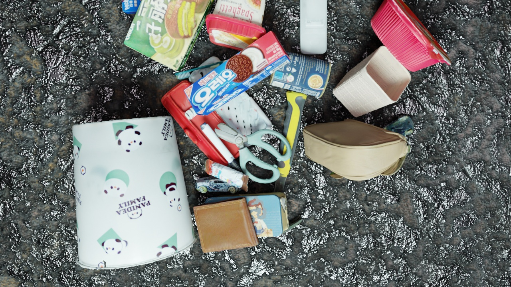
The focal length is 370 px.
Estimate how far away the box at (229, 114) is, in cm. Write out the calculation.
Opposite edges: (166, 93), (235, 165)
True span ≈ 21.4 cm
Span in pixels = √((235 - 166)² + (165 - 93)²) = 100 px
Depth = focal length · true span / span in pixels = 370 · 21.4 / 100 = 79.2 cm
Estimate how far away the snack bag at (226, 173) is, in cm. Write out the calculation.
Opposite edges: (205, 164), (247, 183)
True span ≈ 9.6 cm
Span in pixels = √((247 - 205)² + (183 - 164)²) = 46 px
Depth = focal length · true span / span in pixels = 370 · 9.6 / 46 = 77.2 cm
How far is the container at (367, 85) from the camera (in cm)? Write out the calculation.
Opposite edges: (347, 110), (399, 62)
True span ≈ 14.1 cm
Span in pixels = √((399 - 347)² + (110 - 62)²) = 71 px
Depth = focal length · true span / span in pixels = 370 · 14.1 / 71 = 73.5 cm
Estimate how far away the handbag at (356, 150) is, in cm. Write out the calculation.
Opposite edges: (304, 150), (409, 150)
True span ≈ 20.7 cm
Span in pixels = 409 - 304 = 105 px
Depth = focal length · true span / span in pixels = 370 · 20.7 / 105 = 72.9 cm
